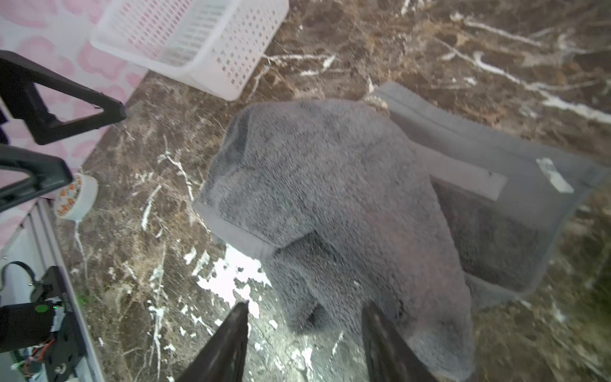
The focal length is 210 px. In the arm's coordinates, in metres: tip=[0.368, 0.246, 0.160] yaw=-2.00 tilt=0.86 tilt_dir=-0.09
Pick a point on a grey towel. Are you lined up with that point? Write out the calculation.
Grey towel: at (317, 195)
Going straight down, the gripper lands at: (336, 295)
Gap right in the picture: about -0.008 m
Gap up in the picture: about 0.069 m
Picture right, in the arm's axes = (cos(yaw), sin(yaw)) = (cos(-2.00), sin(-2.00)) = (-0.416, -0.909)
Picture up, in the arm's axes = (-sin(yaw), cos(yaw)) = (0.909, -0.416)
Move = gap right * picture right + gap up * picture up = -0.008 * (-0.416, -0.909) + 0.069 * (0.909, -0.416) = (0.066, -0.021) m
Goal = tip + move = (0.368, 0.246) + (0.066, -0.021) = (0.434, 0.225) m
Distance to move = sqrt(0.066^2 + (-0.021)^2) = 0.069 m
Lined up (within 0.02 m)? 0.069 >= 0.02, so no
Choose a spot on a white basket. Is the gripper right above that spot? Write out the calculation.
White basket: at (213, 40)
Going straight down, the gripper lands at: (336, 295)
Gap right in the picture: about -0.129 m
Gap up in the picture: about 0.260 m
Picture right, in the arm's axes = (cos(yaw), sin(yaw)) = (cos(-2.00), sin(-2.00)) = (-0.416, -0.909)
Picture up, in the arm's axes = (-sin(yaw), cos(yaw)) = (0.909, -0.416)
Move = gap right * picture right + gap up * picture up = -0.129 * (-0.416, -0.909) + 0.260 * (0.909, -0.416) = (0.290, 0.009) m
Goal = tip + move = (0.368, 0.246) + (0.290, 0.009) = (0.658, 0.255) m
Distance to move = sqrt(0.290^2 + 0.009^2) = 0.290 m
Lined up (within 0.02 m)? 0.290 >= 0.02, so no
